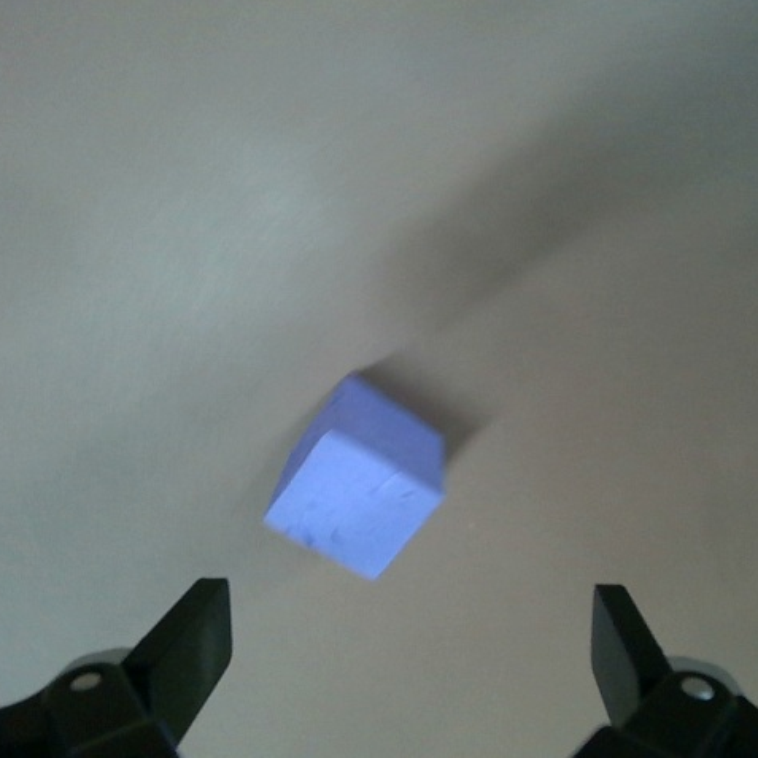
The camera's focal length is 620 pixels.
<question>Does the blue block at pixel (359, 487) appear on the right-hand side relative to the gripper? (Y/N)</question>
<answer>N.</answer>
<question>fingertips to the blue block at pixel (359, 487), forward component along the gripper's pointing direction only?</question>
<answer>110 millimeters.</answer>
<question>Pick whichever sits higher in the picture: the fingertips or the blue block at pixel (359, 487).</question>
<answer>The blue block at pixel (359, 487).</answer>
